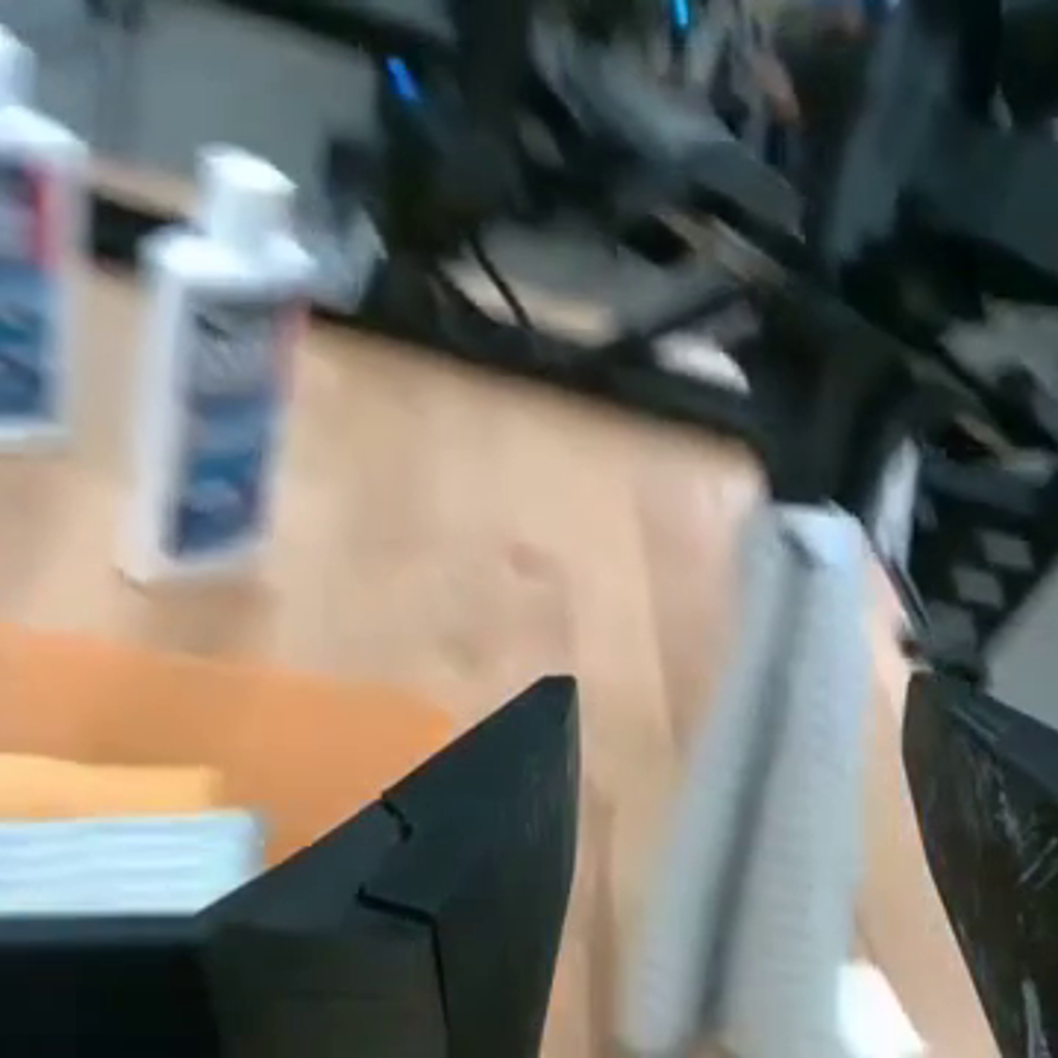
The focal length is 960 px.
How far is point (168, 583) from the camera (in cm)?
40.6
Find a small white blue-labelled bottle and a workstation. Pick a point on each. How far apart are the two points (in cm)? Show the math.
Small white blue-labelled bottle: pixel (224, 265), depth ≈ 34.0 cm
Workstation: pixel (501, 548), depth ≈ 52.0 cm
Gap in the image plane ≈ 12.5 cm
Depth gap = 52.0 − 34.0 = 18.0 cm
Distance = √(gap in the image plane² + depth gap²) = √(12.5² + 18.0²) = 21.9 cm
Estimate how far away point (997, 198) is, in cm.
27.2
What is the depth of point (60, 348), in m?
0.431
